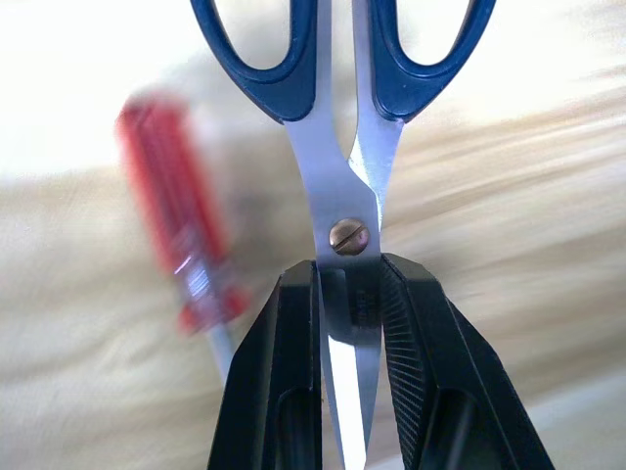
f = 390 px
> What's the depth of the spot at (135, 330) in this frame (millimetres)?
134 millimetres or so.
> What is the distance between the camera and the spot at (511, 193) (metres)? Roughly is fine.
Somewhere near 0.16 metres.
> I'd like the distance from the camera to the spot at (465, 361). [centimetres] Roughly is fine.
It's about 6 centimetres away.
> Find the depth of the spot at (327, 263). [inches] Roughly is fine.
Estimated at 4 inches.
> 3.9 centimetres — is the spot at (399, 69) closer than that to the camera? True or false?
False
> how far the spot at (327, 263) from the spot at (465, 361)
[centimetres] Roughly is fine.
~4 centimetres
